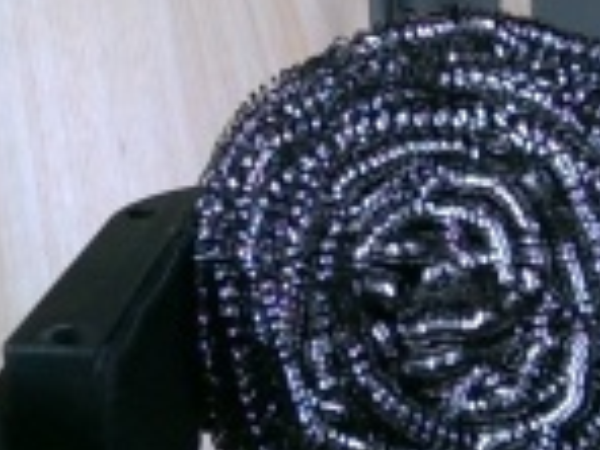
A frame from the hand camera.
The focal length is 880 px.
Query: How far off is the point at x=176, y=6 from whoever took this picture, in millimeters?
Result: 218 mm.
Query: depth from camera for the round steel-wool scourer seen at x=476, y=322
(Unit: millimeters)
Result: 68 mm.
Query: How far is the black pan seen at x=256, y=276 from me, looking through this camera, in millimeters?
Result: No black pan in view.
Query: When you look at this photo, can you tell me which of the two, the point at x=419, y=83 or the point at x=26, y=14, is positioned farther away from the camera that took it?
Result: The point at x=26, y=14.
